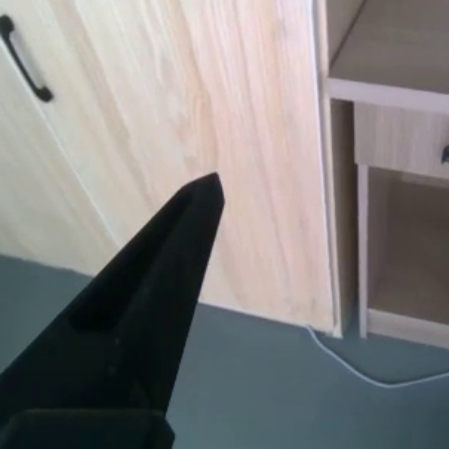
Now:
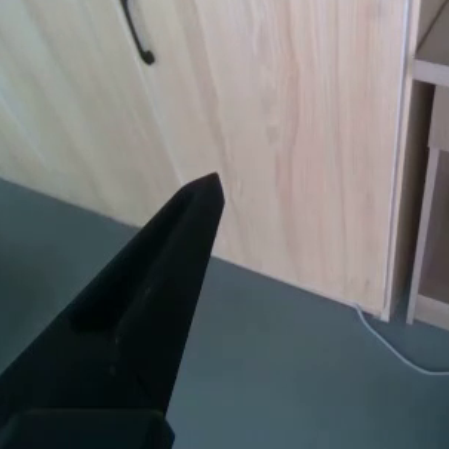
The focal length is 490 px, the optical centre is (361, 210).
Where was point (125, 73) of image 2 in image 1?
[22, 113]
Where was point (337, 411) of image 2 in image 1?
[296, 439]
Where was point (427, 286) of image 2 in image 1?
[376, 300]
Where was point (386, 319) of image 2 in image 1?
[338, 335]
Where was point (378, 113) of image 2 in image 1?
[299, 134]
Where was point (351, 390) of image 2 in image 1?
[310, 415]
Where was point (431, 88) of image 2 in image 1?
[350, 105]
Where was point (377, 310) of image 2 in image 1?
[328, 328]
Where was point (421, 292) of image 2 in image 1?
[370, 306]
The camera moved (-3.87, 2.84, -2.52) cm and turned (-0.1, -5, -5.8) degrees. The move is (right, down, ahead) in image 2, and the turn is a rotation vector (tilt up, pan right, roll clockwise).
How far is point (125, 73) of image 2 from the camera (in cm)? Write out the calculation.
Match in image 1: (22, 113)
Lens distortion: small
With the camera's turn undone = (22, 113) rotated by (0.1, 5, 5.8) degrees = (92, 87)
Disparity in x = 92 - 125 = -33 px
Pixels from centre = 92 - 361 = -269 px
Depth = (focal length × move right - pixels from centre × move ahead) / disparity = (490 × (-3.87) - (-269) × (-2.52)) / (-33) = (-1896.3 - 677.88) / (-33) = -2574.18 / (-33) = 78.0 cm
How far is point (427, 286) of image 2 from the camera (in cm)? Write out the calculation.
Match in image 1: (376, 300)
Lens distortion: small
With the camera's turn undone = (376, 300) rotated by (0.1, 5, 5.8) degrees = (410, 303)
Disparity in x = 410 - 427 = -17 px
Pixels from centre = 410 - 361 = 49 px
Depth = (focal length × move right - pixels from centre × move ahead) / disparity = (490 × (-3.87) - 49 × (-2.52)) / (-17) = (-1896.3 - (-123.48)) / (-17) = -1772.82 / (-17) = 104.3 cm
